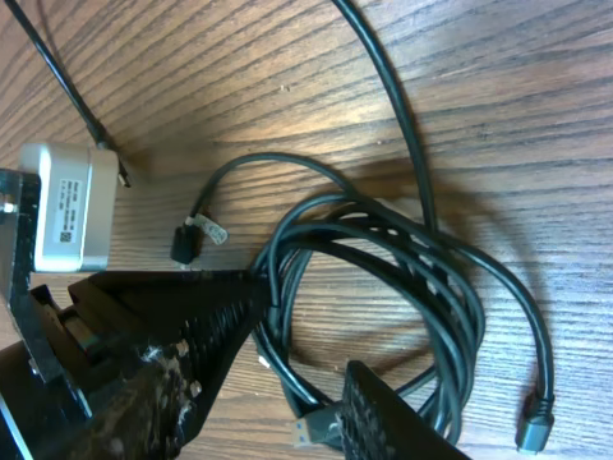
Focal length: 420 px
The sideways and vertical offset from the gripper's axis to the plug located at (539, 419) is 11.4 cm to the right and 7.3 cm down.
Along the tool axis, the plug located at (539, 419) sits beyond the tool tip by 5.2 cm.
